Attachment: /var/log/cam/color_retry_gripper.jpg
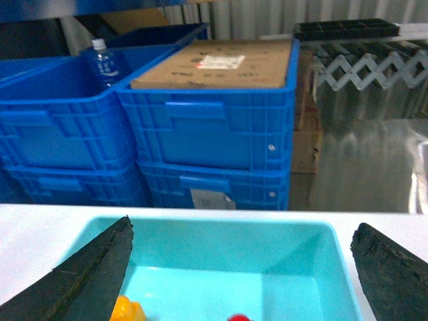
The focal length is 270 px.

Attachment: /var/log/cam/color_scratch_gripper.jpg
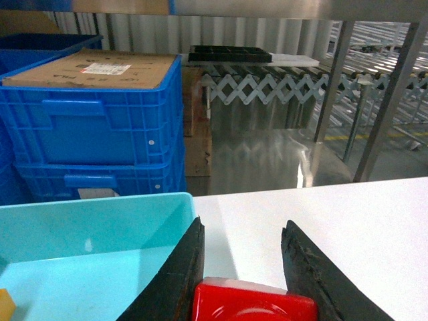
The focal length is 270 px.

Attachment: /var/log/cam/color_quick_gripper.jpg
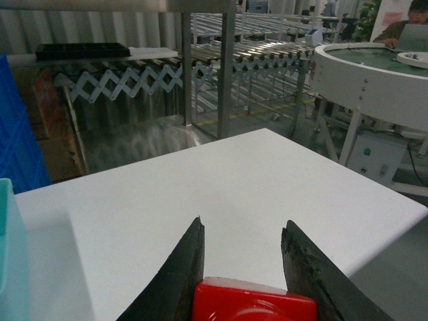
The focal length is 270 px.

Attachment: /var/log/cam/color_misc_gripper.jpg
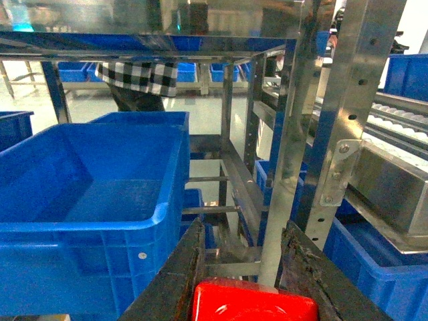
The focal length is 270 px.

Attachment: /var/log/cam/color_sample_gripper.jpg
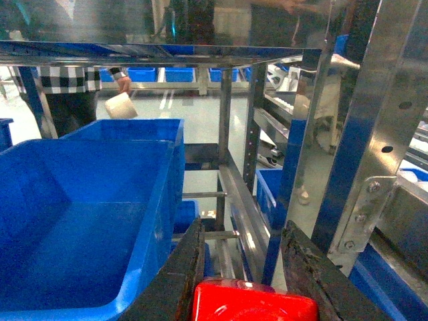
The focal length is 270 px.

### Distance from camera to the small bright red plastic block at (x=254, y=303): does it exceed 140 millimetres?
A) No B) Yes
A)

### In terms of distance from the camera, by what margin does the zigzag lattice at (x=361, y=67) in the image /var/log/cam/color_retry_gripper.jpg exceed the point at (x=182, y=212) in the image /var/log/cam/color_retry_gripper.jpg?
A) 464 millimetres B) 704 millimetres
B)

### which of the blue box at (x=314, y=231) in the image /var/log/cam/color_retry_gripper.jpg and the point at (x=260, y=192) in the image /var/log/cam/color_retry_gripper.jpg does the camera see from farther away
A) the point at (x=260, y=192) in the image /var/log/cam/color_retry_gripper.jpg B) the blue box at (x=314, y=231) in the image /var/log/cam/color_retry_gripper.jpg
A)

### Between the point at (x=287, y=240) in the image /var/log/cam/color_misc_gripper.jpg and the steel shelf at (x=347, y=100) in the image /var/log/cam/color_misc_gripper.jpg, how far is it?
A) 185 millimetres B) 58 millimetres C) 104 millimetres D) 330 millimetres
D)

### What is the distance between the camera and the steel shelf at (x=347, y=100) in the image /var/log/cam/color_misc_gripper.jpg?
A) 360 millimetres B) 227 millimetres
A)

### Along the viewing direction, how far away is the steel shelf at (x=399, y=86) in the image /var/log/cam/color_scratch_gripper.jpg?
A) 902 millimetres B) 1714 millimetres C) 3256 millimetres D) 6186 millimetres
A)

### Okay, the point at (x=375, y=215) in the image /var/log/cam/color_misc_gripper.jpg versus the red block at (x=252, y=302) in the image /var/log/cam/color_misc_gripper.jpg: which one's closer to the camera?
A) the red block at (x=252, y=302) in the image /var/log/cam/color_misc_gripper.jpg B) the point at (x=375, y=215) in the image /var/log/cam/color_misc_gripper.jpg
A)

